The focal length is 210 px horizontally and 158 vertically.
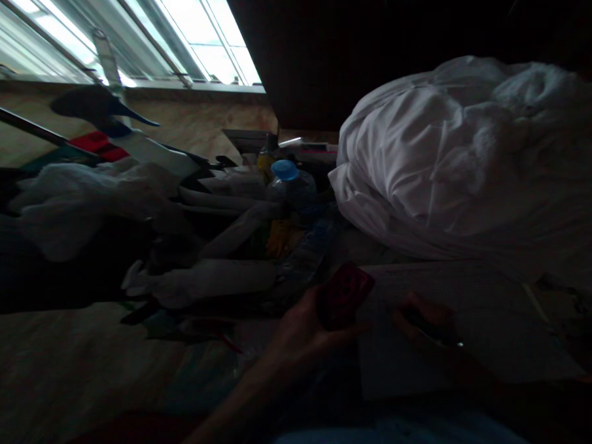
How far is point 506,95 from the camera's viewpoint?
0.16 m

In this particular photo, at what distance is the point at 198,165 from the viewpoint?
481 millimetres

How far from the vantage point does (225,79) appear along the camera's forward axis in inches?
218.24

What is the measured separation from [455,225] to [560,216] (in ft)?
0.37

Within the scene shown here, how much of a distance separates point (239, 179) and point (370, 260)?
1.035 ft

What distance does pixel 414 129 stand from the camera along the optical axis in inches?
7.21

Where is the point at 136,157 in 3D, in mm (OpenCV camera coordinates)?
(-248, -144, 445)

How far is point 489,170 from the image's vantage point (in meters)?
0.14

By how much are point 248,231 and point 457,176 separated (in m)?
0.35

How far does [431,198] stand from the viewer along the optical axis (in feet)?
0.56

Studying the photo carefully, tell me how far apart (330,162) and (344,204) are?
7.04 inches

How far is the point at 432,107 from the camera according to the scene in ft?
0.60

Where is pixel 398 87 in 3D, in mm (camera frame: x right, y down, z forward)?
(143, -257, 267)

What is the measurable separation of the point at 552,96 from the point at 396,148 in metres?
0.14

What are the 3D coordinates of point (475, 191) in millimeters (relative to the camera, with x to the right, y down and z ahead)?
(164, -38, 153)

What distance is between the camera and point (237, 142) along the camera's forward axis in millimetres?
474

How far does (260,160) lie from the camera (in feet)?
1.31

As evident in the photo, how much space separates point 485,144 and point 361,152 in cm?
15.3
